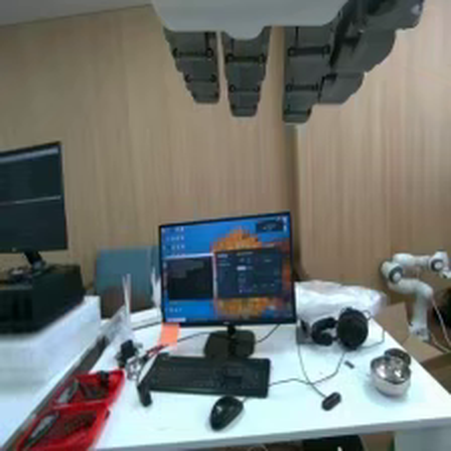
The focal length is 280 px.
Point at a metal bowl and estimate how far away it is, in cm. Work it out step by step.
Position in the image: (391, 373)
Edges: (373, 375), (407, 375)
Size in the image = 407 - 373 = 34 px
Physical size ≈ 9.4 cm
Distance = focal length × physical size / size in the image = 280 × 9.4 / 34 = 77.4 cm
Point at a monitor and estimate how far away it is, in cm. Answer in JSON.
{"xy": [228, 270], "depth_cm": 111.5}
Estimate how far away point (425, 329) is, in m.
2.437
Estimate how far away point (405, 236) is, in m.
2.609
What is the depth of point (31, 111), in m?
2.812
